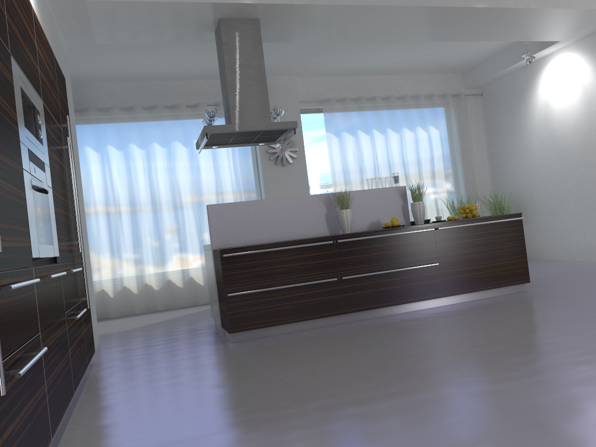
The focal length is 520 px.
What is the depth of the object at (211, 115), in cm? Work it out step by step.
Endpoints: (210, 106), (210, 125)
True size ≈ 19.9 cm
Apparent size = 125 − 106 = 19 px
Depth = focal length × true size ÷ apparent size = 520 × 19.9 ÷ 19 = 544.6 cm
